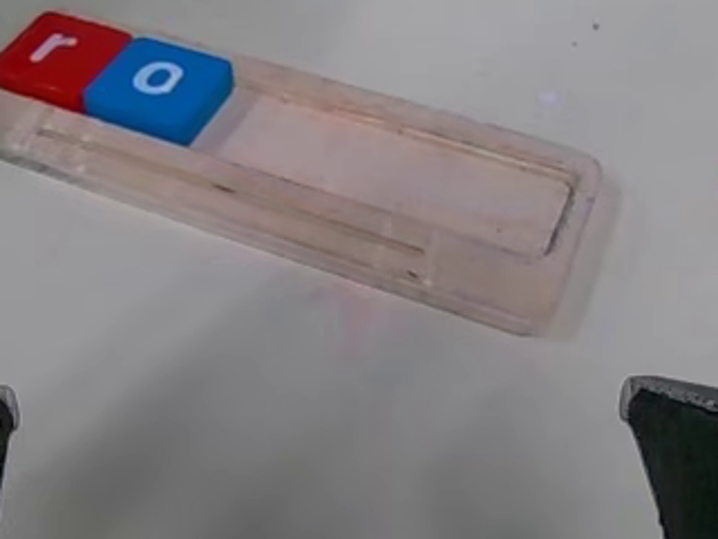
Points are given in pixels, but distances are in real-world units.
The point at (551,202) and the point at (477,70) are 0.055 m apart.
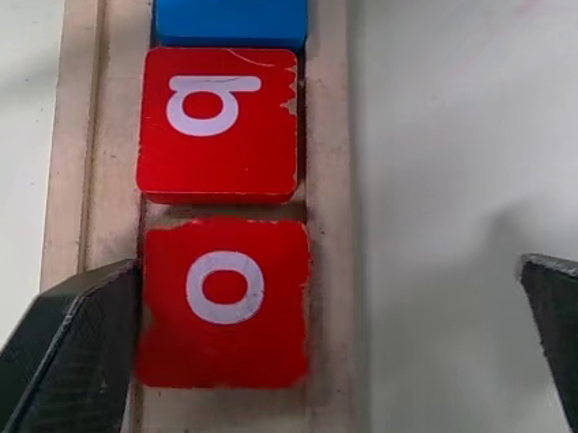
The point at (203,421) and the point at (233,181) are 0.047 m apart.
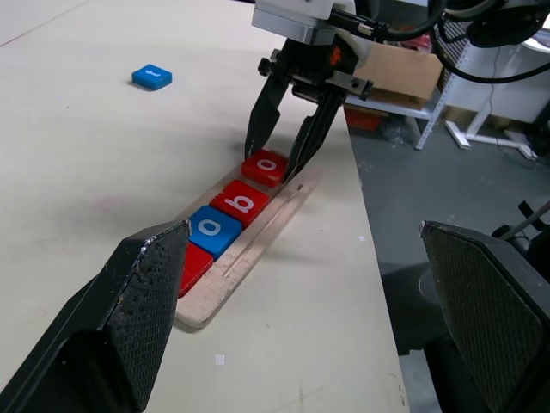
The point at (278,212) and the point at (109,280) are 0.201 m apart.
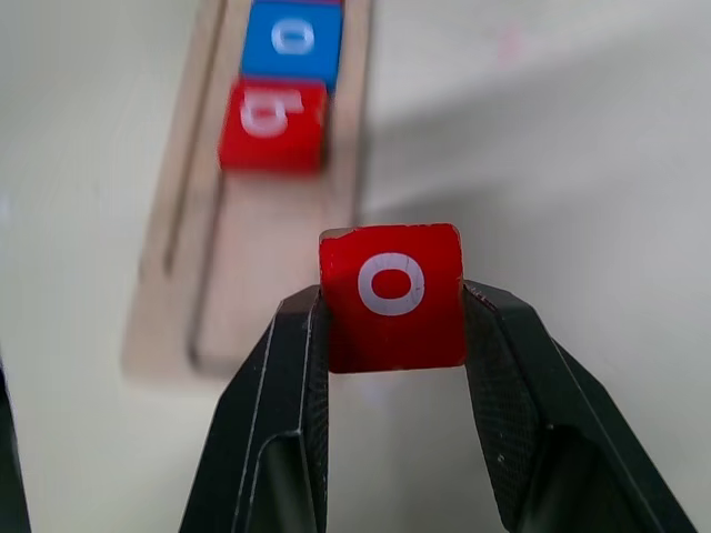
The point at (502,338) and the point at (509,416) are 0.012 m apart.
